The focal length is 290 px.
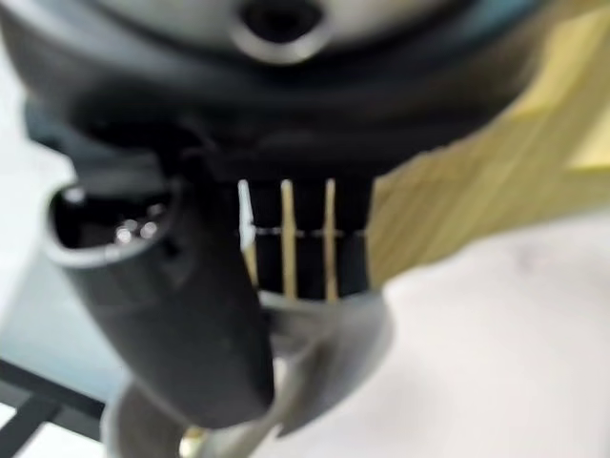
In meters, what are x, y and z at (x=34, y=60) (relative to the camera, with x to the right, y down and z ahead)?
(-0.039, -0.025, 0.041)

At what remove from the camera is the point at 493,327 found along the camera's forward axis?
143mm

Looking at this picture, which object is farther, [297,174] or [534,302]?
[534,302]

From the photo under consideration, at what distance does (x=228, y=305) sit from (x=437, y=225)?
169mm

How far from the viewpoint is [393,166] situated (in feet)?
0.20

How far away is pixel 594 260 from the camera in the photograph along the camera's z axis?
138mm

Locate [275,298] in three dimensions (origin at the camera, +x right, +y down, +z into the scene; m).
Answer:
(-0.011, 0.023, 0.107)

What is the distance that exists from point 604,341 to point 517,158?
9.7 cm

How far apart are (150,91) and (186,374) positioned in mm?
61

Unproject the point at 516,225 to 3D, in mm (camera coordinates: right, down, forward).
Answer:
(115, -6, 157)

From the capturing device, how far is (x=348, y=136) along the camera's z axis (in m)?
0.05

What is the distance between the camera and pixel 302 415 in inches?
4.73

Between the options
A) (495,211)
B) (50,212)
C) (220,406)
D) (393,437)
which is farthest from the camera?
(495,211)

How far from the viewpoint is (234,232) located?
0.07 meters

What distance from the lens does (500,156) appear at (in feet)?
0.55

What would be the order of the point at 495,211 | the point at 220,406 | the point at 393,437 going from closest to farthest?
the point at 220,406, the point at 393,437, the point at 495,211

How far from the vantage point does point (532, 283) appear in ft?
0.48

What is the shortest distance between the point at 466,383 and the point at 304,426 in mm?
76

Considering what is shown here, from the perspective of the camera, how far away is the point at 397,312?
0.17 metres

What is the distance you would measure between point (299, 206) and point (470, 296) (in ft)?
0.36

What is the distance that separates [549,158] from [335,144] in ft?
0.50

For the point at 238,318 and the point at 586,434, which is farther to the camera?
the point at 586,434
